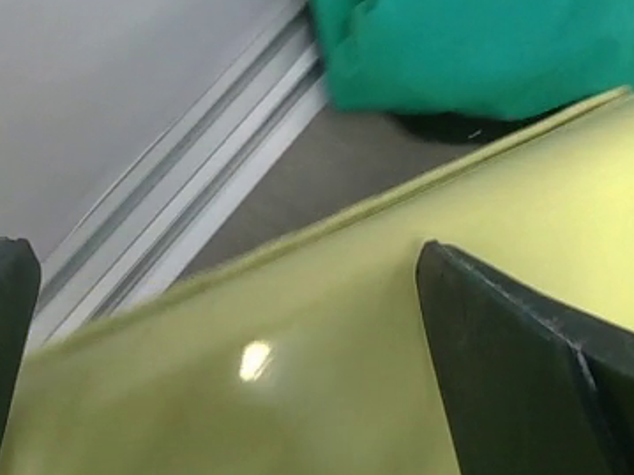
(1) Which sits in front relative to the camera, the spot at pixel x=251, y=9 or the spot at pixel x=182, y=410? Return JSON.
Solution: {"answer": "spot at pixel x=182, y=410"}
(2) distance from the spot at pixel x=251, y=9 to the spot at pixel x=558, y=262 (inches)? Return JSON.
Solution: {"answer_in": 11.7}
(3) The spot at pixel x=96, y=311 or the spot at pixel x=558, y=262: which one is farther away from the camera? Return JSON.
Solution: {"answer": "spot at pixel x=96, y=311"}
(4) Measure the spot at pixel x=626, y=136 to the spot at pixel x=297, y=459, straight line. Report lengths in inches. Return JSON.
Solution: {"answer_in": 4.1}
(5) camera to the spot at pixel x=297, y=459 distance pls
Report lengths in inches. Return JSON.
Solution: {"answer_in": 6.0}
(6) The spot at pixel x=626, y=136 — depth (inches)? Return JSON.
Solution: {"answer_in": 6.6}
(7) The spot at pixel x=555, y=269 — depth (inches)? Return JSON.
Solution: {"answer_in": 6.3}
